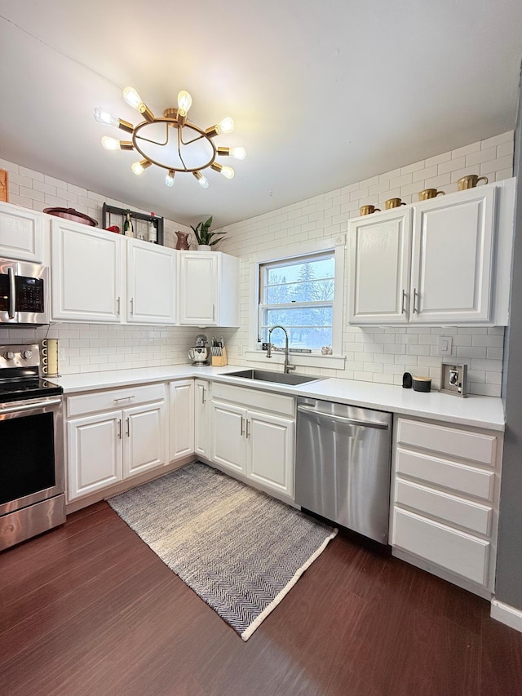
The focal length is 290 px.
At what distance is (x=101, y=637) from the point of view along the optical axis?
1267mm

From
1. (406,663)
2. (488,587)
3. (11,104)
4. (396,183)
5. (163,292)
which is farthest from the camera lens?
(163,292)

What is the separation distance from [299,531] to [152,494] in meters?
1.25

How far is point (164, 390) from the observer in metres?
2.61

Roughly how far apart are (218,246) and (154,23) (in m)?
2.45

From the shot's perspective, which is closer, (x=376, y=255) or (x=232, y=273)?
(x=376, y=255)

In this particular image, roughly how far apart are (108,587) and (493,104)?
11.1ft

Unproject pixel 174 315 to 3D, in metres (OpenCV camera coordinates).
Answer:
(-0.93, -0.35, 3.09)

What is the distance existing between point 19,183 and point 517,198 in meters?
3.37

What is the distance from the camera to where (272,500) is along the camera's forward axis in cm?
234

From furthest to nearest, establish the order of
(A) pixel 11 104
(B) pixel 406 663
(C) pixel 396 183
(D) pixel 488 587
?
(C) pixel 396 183
(A) pixel 11 104
(D) pixel 488 587
(B) pixel 406 663

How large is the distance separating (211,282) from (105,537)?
2.42 meters

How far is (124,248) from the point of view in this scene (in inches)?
104

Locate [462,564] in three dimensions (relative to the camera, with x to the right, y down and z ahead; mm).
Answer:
(1031, 1104, 1461)

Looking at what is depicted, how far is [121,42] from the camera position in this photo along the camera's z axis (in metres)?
1.30

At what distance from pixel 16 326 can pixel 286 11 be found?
2523mm

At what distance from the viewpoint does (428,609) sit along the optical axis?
4.66 ft

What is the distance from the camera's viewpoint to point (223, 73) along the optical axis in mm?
1458

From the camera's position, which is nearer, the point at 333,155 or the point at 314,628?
the point at 314,628

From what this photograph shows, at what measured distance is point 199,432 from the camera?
112 inches

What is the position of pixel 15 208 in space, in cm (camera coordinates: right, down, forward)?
(-173, -98, 201)

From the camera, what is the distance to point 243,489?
2.49 meters

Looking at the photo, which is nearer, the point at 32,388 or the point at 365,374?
the point at 32,388
